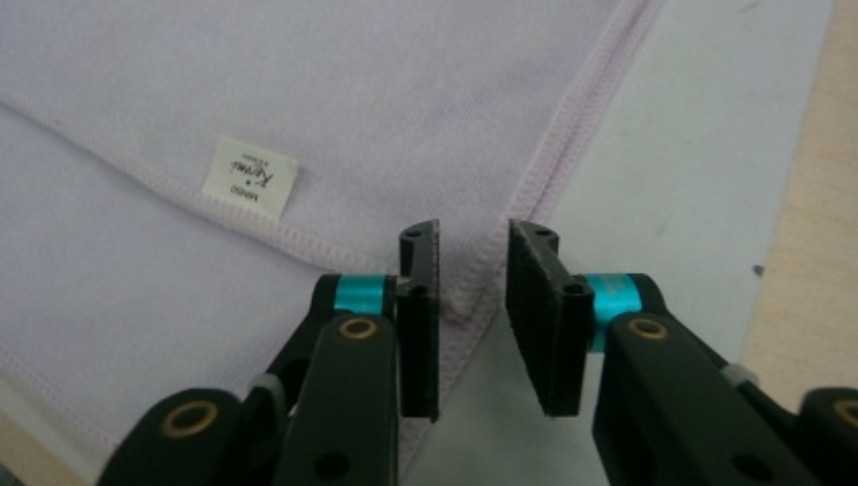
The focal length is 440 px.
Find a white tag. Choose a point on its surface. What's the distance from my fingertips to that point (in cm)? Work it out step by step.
Where the fingertips would meet: at (463, 268), depth ≈ 11.2 cm
White tag: at (249, 179), depth ≈ 12.5 cm
Ahead = object depth - fingertip depth = 12.5 - 11.2 = 1.3 cm
Right of the fingertips ≈ -5.9 cm
Down from the fingertips ≈ -2.5 cm
Distance = √(ahead² + right² + down²) = √(1.3² + (-5.9)² + (-2.5)²) = 6.5 cm
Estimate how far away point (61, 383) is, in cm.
11.9
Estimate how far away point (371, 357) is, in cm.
6.2
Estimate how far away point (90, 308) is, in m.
0.13
